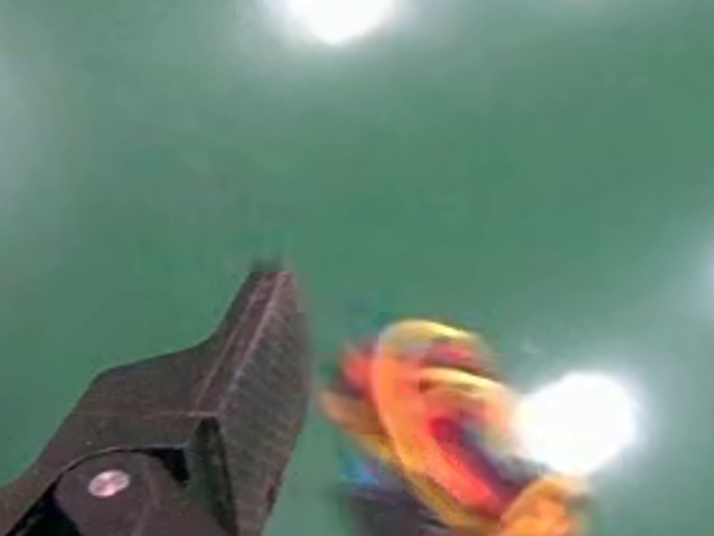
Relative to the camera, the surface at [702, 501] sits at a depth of 169 centimetres.
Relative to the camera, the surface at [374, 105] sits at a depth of 152 centimetres.
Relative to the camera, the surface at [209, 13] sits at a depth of 140 centimetres.
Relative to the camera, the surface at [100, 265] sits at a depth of 125 centimetres.
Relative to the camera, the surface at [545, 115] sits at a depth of 170 centimetres.
